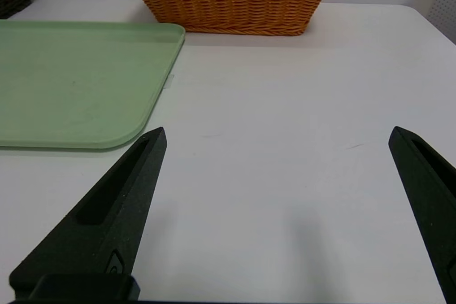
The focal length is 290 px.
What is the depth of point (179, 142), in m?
0.258
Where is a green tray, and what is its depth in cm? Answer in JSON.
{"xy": [64, 78], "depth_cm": 32.9}
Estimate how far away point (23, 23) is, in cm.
43.1
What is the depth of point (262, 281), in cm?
17.0
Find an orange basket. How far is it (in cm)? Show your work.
Position in the image: (230, 9)
Opposite edges: (151, 10), (314, 10)
Size in pixels = 314 − 151 = 163 px
Physical size ≈ 23.7 cm
Distance from the camera = focal length × physical size ÷ size in pixels = 290 × 23.7 ÷ 163 = 42.2 cm
